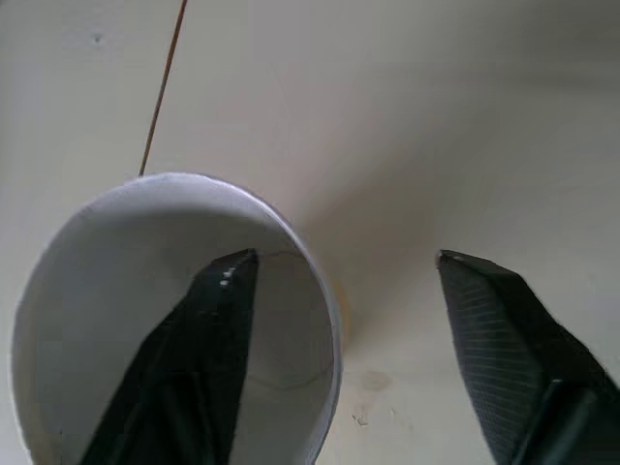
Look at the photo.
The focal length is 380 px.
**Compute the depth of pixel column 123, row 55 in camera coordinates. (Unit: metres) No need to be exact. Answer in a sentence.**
Looking through the camera, pixel column 123, row 55 is about 0.17 metres away.

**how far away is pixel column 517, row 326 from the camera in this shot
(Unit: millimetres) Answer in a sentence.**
Pixel column 517, row 326 appears at a camera distance of 64 millimetres.

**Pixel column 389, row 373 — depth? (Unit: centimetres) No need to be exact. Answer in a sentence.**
In camera coordinates, pixel column 389, row 373 has a depth of 12 centimetres.

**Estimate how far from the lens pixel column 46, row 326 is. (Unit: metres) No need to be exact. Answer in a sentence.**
From the lens, pixel column 46, row 326 is about 0.08 metres away.

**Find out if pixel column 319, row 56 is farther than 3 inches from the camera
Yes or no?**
yes

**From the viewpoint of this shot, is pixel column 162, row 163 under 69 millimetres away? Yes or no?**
no

